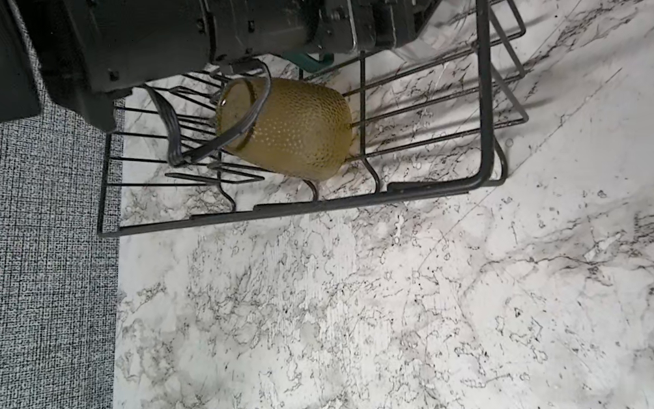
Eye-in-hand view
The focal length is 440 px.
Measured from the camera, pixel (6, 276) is 77.0 centimeters away.
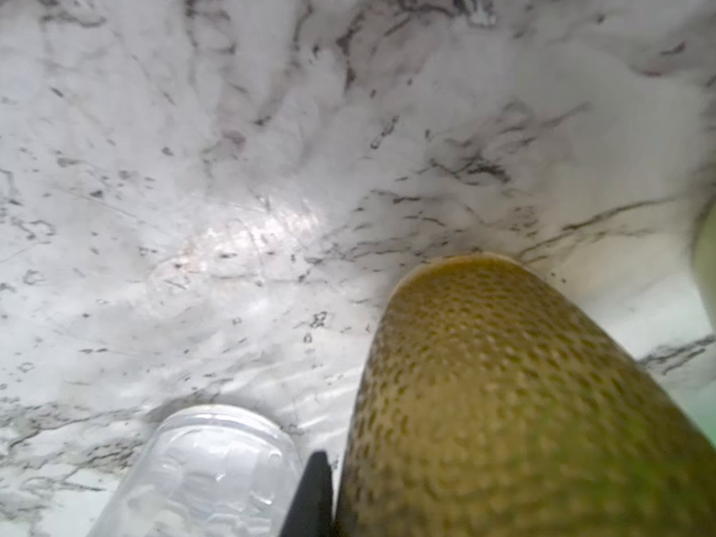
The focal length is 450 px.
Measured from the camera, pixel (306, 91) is 9.7 centimeters away.
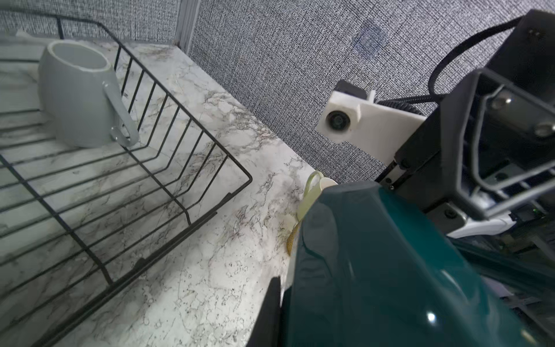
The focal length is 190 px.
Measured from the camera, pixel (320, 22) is 52.2 centimeters away.
